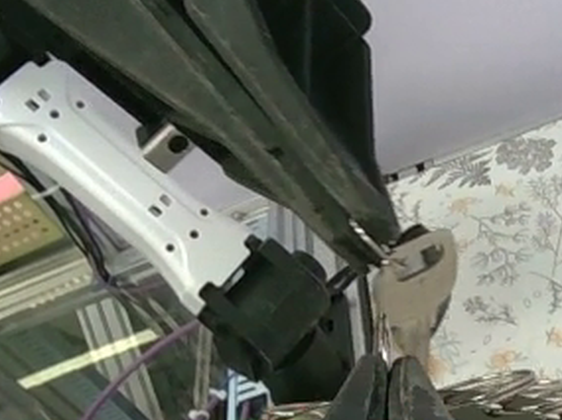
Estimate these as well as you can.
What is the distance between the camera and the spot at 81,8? I'd estimate 177 millimeters.
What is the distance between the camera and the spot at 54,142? I'd estimate 535 millimeters.
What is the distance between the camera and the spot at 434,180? I'd estimate 764 millimeters.
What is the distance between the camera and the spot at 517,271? I'd estimate 626 millimeters.
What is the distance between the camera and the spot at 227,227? I'd estimate 547 millimeters.
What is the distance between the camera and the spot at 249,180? I'd estimate 215 millimeters.
